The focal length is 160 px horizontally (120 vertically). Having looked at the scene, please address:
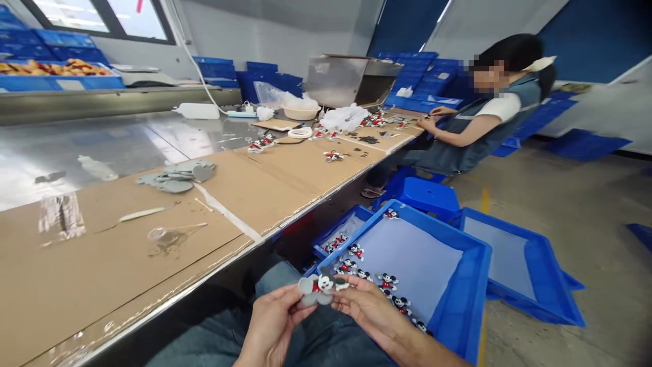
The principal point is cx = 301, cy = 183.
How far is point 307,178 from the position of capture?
1.605 feet

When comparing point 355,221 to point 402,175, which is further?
point 402,175

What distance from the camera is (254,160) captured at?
551 millimetres

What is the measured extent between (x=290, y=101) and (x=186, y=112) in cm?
55.8

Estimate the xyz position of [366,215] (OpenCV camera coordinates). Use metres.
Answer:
(0.369, 0.236, 0.897)

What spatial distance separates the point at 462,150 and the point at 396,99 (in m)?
0.972

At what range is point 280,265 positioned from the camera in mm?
453

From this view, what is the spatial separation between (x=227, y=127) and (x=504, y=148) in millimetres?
2191

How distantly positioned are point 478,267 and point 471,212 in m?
0.709

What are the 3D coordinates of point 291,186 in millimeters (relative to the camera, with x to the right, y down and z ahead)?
(-27, 10, 455)

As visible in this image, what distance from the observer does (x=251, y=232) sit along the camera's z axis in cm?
31.9

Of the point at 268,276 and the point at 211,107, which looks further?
the point at 211,107

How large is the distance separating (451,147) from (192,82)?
1.760 meters

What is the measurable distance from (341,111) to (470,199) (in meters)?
1.847

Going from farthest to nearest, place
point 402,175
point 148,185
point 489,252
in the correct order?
point 402,175
point 489,252
point 148,185

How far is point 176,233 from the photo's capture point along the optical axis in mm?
303

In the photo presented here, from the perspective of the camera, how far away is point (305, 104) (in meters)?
0.929

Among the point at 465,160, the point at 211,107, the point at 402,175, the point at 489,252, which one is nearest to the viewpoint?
the point at 489,252

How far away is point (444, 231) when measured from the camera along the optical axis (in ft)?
2.428

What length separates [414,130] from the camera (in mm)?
951

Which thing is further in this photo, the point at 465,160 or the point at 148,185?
the point at 465,160

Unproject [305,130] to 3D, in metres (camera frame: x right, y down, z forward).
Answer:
(0.019, -0.340, 0.771)

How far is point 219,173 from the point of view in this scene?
0.470 metres
